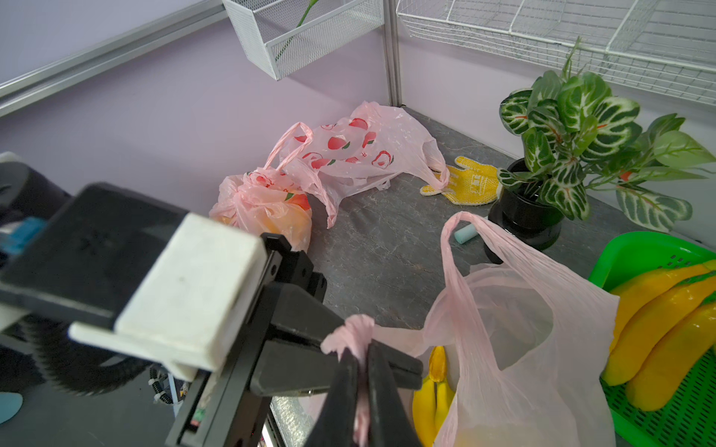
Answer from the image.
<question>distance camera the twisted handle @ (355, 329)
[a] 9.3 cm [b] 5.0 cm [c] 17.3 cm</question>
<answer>a</answer>
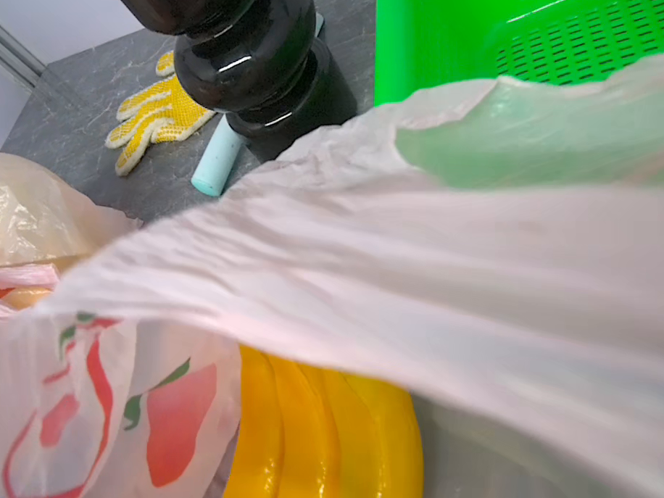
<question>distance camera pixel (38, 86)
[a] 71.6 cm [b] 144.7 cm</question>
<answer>a</answer>
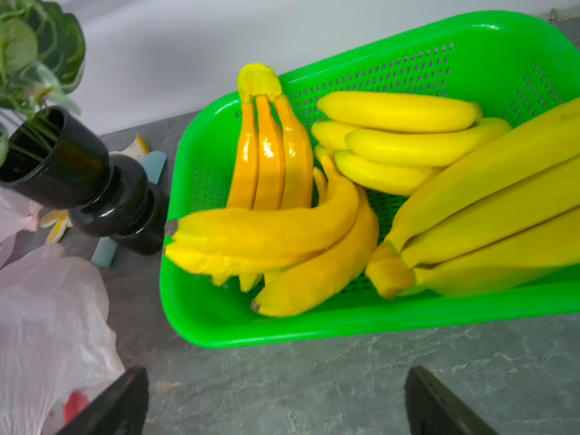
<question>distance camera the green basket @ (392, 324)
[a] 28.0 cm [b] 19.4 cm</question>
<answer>b</answer>
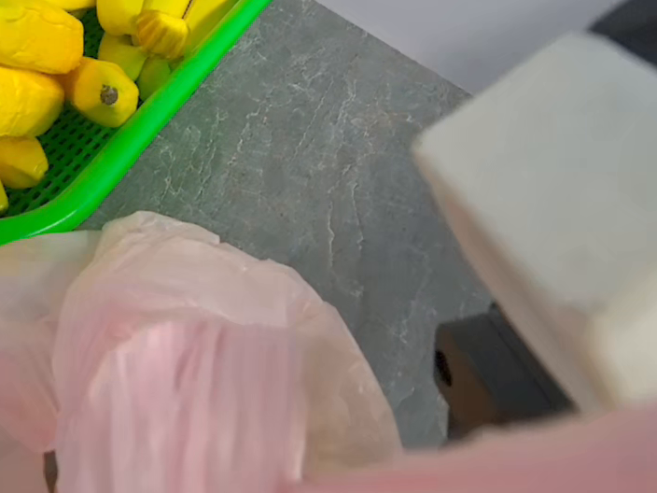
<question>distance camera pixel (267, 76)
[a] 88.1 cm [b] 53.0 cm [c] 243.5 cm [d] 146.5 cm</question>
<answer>b</answer>
